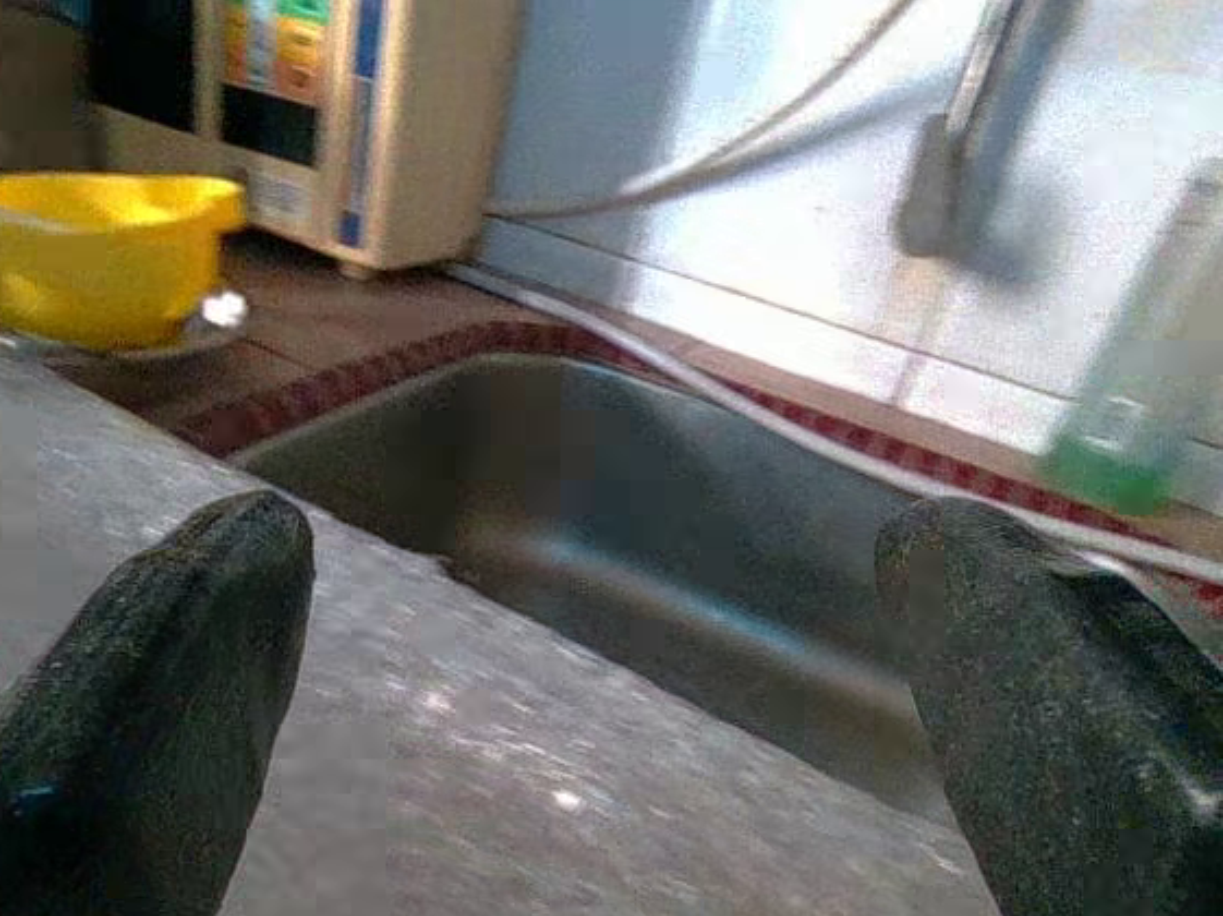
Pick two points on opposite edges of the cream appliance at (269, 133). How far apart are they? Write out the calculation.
Physical span ≈ 24.0 cm
Opposite edges: (103, 133), (498, 133)
Span in pixels = 498 − 103 = 395 px
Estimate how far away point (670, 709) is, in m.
0.19
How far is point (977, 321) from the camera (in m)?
0.51
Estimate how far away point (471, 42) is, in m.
0.50
